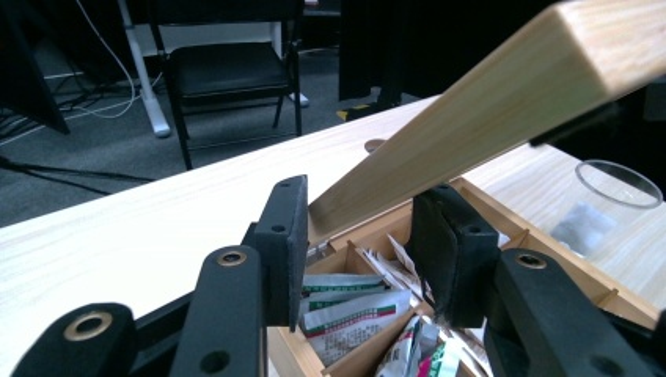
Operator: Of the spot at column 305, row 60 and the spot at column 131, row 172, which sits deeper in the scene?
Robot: That's the spot at column 305, row 60.
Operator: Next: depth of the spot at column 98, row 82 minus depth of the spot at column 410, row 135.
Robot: Just about 182cm.
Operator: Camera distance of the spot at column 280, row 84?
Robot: Estimated at 119cm.
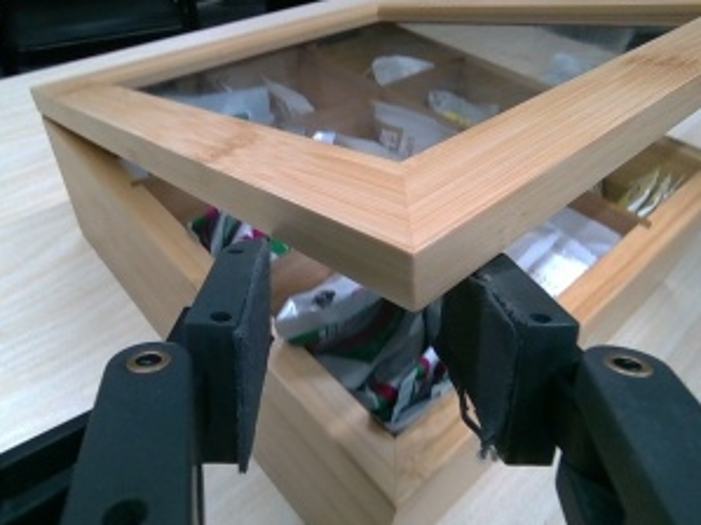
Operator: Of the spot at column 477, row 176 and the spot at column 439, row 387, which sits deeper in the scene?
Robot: That's the spot at column 439, row 387.
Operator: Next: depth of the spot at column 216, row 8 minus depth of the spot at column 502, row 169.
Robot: Just about 227cm.
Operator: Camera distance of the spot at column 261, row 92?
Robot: Estimated at 27cm.
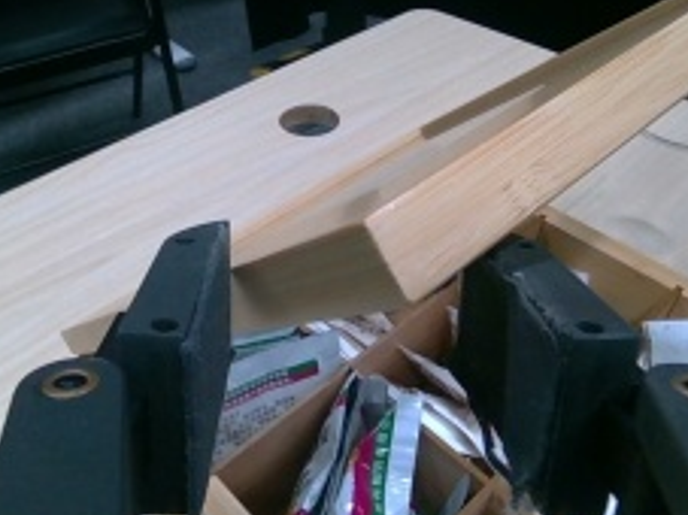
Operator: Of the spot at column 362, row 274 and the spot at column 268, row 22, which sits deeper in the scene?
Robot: That's the spot at column 268, row 22.
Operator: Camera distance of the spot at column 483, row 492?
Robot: Estimated at 23cm.
